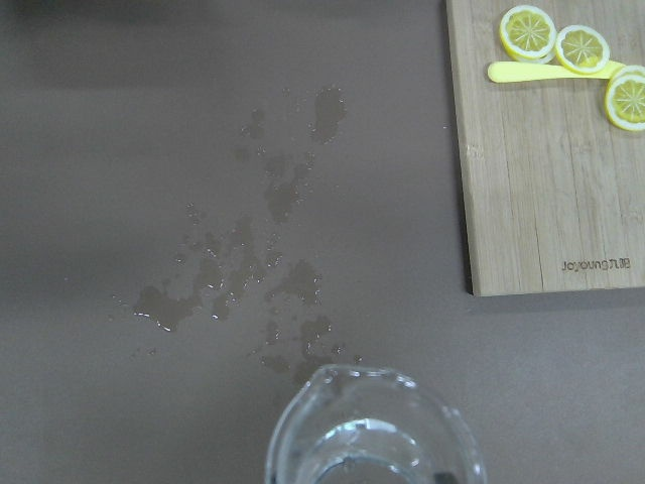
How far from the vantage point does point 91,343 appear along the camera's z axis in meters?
0.437

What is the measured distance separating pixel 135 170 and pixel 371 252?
0.247m

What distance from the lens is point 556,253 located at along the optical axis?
0.456 m

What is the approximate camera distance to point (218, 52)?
482mm

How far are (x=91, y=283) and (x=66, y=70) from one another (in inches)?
8.62

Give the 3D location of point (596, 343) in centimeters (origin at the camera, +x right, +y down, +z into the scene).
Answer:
(27.2, 10.3, 46.5)

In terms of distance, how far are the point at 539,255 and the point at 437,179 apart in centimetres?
12.3

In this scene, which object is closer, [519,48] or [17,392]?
[17,392]

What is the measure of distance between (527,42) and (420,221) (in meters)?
0.213

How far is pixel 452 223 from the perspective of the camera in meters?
0.472

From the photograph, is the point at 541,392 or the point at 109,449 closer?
the point at 109,449

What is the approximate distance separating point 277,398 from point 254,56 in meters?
0.344

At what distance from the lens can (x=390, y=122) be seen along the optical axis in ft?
1.584

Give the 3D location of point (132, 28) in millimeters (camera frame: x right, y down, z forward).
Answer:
(-197, -219, 480)

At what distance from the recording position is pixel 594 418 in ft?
1.492

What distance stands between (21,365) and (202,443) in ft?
0.598

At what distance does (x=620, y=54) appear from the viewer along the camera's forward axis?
1.599 ft

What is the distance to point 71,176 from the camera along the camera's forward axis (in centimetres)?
45.7

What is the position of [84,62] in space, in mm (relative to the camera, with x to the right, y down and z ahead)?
(-244, -182, 473)

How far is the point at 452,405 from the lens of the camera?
0.449m
